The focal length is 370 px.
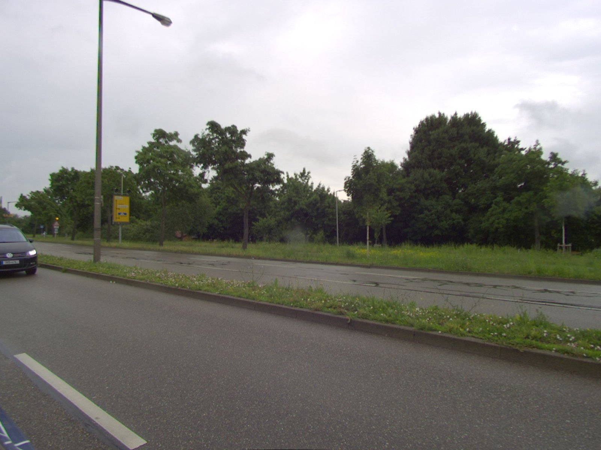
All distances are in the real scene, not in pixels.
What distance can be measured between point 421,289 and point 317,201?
37.0 metres

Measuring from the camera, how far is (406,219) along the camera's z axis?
134 ft

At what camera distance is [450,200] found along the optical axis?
3777 centimetres

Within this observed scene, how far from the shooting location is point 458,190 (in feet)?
124

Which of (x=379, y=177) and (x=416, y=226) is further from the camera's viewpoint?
(x=416, y=226)

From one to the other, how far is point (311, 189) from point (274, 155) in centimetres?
2336

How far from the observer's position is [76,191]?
42174mm

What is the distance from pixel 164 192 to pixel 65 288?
90.2 ft

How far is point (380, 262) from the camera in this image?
1944cm

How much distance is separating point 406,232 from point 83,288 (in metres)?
35.5

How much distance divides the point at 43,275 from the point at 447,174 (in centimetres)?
3627

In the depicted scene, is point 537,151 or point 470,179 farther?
point 470,179

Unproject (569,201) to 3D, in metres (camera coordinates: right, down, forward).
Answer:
(15.91, -1.35, 22.73)

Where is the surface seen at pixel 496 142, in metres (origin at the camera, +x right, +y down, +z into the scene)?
(20.35, -8.36, 39.54)

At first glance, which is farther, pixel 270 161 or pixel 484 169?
pixel 484 169

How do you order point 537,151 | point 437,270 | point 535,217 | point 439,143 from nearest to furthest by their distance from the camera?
point 437,270 → point 537,151 → point 535,217 → point 439,143

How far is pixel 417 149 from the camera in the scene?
143 ft

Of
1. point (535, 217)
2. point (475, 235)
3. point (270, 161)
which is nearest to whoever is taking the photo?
point (270, 161)

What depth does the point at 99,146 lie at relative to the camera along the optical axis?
43.8 feet

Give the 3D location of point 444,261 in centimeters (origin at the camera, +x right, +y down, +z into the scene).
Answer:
(662, 166, 1748)

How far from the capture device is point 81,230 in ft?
218

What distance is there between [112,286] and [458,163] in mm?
36162

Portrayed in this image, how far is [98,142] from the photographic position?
526 inches
